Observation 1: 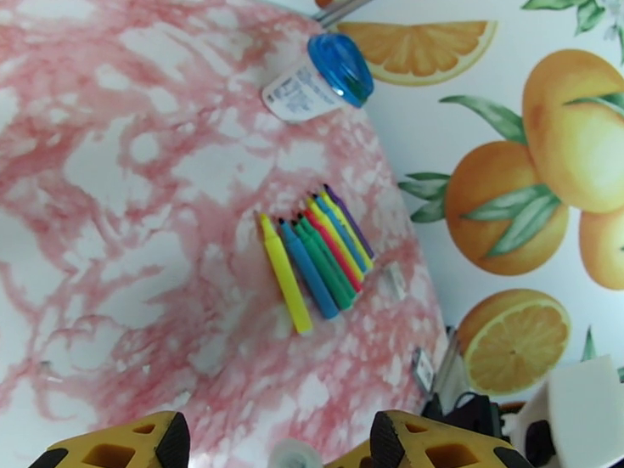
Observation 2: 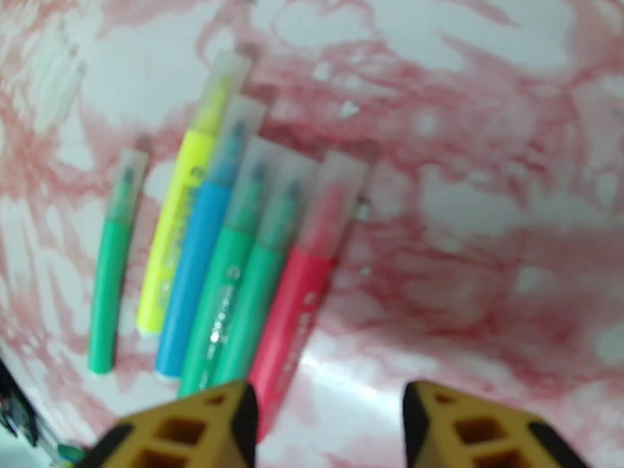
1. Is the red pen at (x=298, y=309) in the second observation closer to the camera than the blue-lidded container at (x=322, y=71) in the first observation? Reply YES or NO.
YES
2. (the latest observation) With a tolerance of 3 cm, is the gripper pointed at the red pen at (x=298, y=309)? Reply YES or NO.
YES
